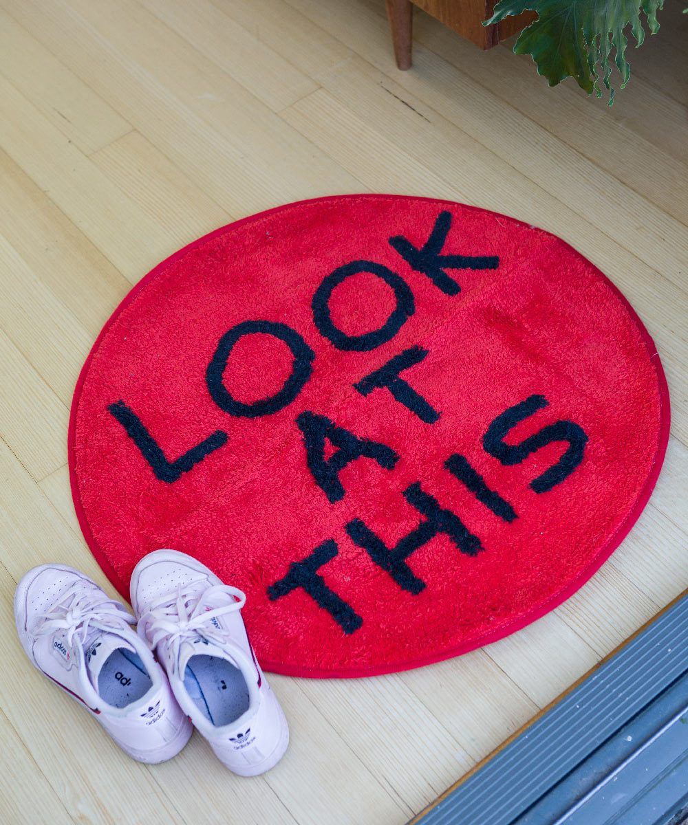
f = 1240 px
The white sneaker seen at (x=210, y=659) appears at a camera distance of 4.5 ft.
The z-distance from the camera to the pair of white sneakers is 4.6 ft.
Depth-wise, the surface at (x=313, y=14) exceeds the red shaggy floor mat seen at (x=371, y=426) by 1.5 ft.
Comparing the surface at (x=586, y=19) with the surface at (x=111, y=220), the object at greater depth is the surface at (x=111, y=220).
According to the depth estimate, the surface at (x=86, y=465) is 5.2 ft from the camera.
